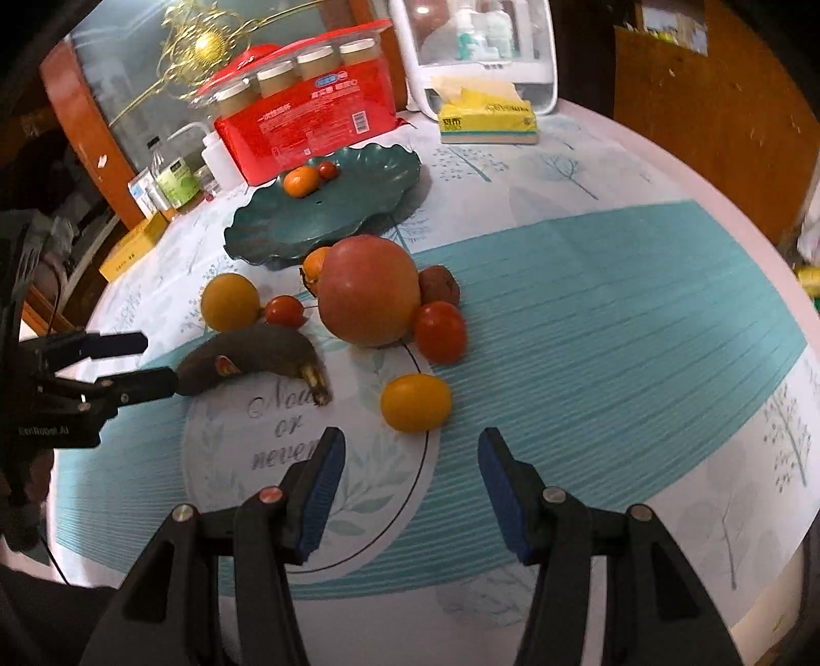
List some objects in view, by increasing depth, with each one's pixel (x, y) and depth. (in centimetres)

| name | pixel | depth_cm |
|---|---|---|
| yellow orange fruit | [417, 403] | 15.7 |
| red apple | [369, 295] | 16.9 |
| red tomato | [440, 333] | 17.4 |
| dark overripe banana | [261, 347] | 20.1 |
| yellow orange fruit | [229, 302] | 21.9 |
| orange | [313, 263] | 22.0 |
| red tomato | [287, 311] | 22.3 |
| dark green scalloped plate | [277, 229] | 32.1 |
| yellow tissue pack | [472, 111] | 32.2 |
| orange | [301, 182] | 33.0 |
| red tomato | [328, 170] | 34.9 |
| red plastic package | [345, 105] | 37.4 |
| white pump bottle | [216, 155] | 41.5 |

